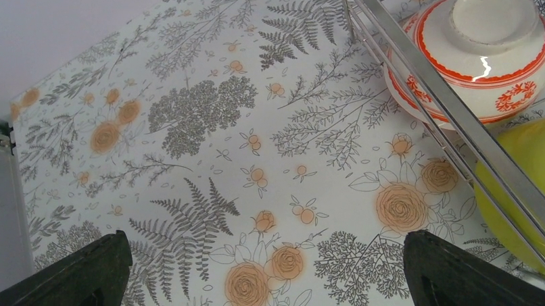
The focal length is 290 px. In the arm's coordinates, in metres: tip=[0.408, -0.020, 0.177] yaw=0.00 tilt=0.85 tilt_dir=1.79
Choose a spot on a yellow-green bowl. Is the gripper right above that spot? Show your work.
Yellow-green bowl: pixel (522, 140)
Where the gripper would land: (314, 256)
Offset right in the image ≈ 0.140 m
Offset up in the image ≈ 0.066 m
Image right, in the arm's axes = (cos(yaw), sin(yaw)) = (cos(0.00), sin(0.00)) = (1.000, 0.000)
Image up, in the arm's axes = (-sin(yaw), cos(yaw)) = (0.000, 1.000)
Move = offset right · image right + offset up · image up = 0.140 · (1.000, 0.000) + 0.066 · (0.000, 1.000) = (0.140, 0.066) m
New position = tip + move = (0.408, -0.020) + (0.140, 0.066) = (0.548, 0.046) m
Length of the move = √(0.140² + 0.066²) = 0.155 m
Lined up (within 0.02 m)? 0.155 ≥ 0.02, so no
